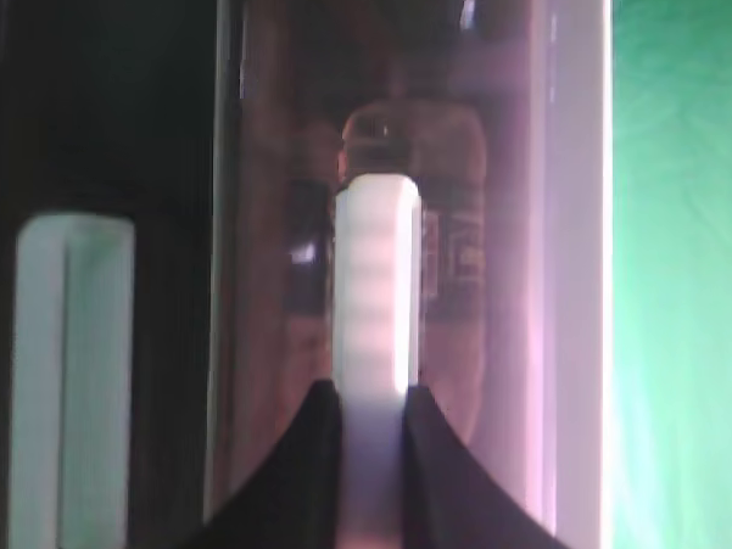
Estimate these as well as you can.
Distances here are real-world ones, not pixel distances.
### Compute the norm of the vector from pixel (318, 387) to pixel (268, 536). Round it.
4 cm

### What depth does the camera see pixel (397, 385) at? Round it.
11 cm

### What is the distance between the camera and pixel (647, 99)? Round it.
36 cm

### How far off is pixel (414, 414) from whoever took this picture? Round it.
10 cm

### Need depth of pixel (268, 536) from the camera. Round it.
7 cm

### From the camera's point of view, which is nearer: pixel (306, 510) or pixel (318, 387)?
pixel (306, 510)

